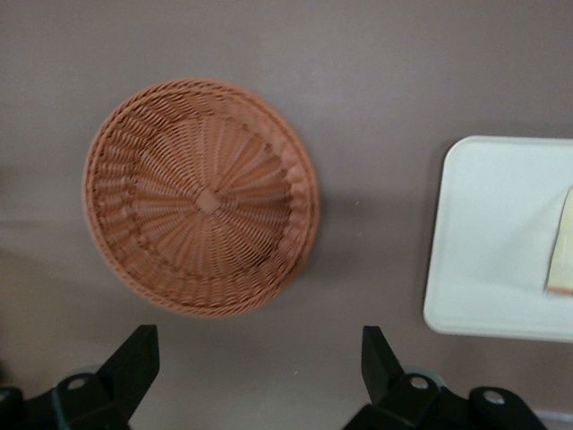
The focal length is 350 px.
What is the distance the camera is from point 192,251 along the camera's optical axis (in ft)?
1.57

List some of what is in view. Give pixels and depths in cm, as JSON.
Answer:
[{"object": "tray", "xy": [488, 233], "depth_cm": 45.1}]

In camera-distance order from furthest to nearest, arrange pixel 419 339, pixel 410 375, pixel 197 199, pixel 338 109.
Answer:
pixel 419 339 > pixel 197 199 > pixel 338 109 > pixel 410 375

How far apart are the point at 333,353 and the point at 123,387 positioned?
437mm

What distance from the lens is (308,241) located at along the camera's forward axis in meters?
0.41

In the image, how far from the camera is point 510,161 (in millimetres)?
428

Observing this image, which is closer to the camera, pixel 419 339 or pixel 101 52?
pixel 101 52

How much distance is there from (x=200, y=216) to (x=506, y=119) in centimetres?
40.3

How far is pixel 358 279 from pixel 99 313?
39.4cm

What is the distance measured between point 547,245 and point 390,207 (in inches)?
8.22

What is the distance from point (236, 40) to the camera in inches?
16.64

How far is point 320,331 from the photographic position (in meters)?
0.51

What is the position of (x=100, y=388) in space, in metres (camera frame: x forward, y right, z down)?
(0.105, -0.057, 0.051)

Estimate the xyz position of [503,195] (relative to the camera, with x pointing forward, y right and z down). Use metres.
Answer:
(0.438, 0.272, -0.030)

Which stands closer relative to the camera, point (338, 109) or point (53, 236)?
point (338, 109)

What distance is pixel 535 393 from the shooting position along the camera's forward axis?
1.644 ft

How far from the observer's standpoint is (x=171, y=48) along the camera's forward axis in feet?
1.41

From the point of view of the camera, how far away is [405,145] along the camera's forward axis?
43.6 centimetres
